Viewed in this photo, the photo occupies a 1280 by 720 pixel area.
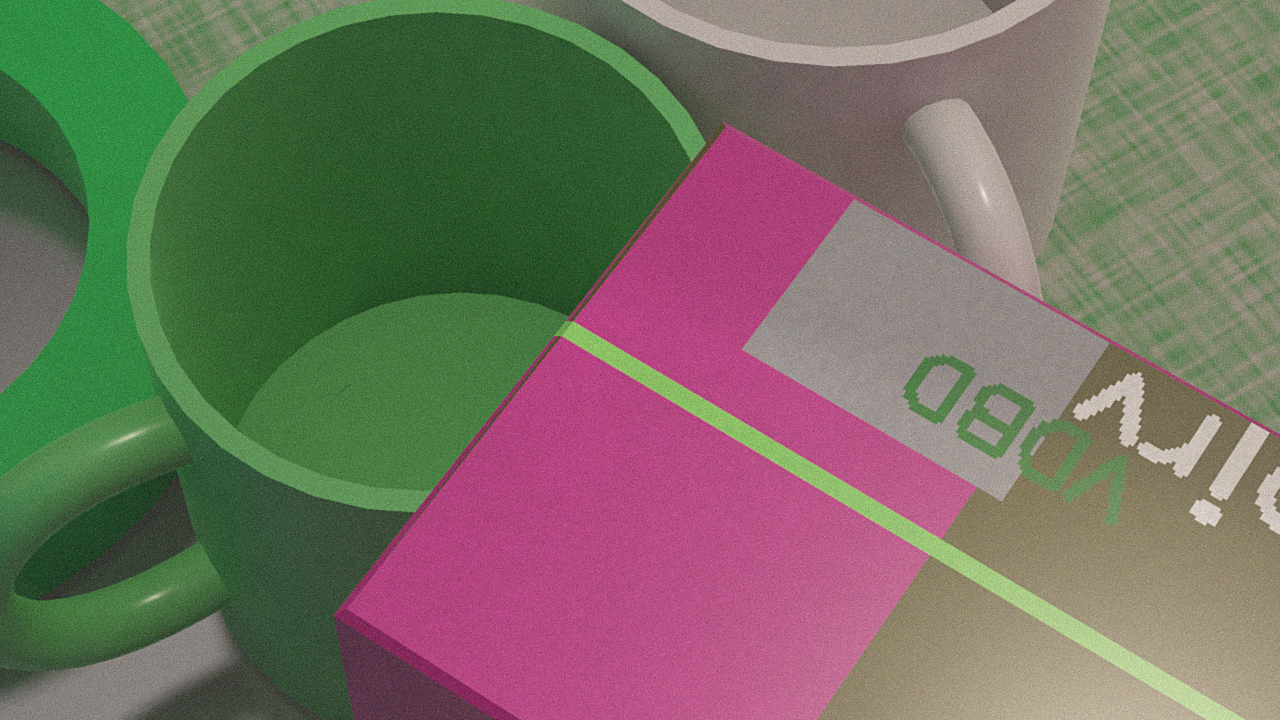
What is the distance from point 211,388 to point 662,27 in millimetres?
92

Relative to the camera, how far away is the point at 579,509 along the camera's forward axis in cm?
23.0

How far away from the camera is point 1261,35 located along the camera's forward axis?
491mm

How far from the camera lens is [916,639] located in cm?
22.5

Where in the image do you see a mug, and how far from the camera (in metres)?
[340,311], 0.455 metres

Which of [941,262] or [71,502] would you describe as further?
[71,502]

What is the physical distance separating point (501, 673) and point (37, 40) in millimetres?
261

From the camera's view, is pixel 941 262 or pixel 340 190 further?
pixel 340 190

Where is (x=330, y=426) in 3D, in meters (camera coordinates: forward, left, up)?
(0.449, 0.048, -0.010)

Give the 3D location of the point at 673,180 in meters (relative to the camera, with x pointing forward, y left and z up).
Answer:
(0.396, -0.005, 0.024)

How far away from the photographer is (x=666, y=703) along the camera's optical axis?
223mm

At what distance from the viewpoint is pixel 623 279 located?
0.790ft

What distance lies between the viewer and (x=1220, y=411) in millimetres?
235

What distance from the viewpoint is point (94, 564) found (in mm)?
444

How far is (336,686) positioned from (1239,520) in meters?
0.208

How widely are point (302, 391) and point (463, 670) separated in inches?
9.13

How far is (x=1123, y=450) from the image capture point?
9.19 inches

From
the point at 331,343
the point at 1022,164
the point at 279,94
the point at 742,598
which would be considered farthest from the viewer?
the point at 331,343
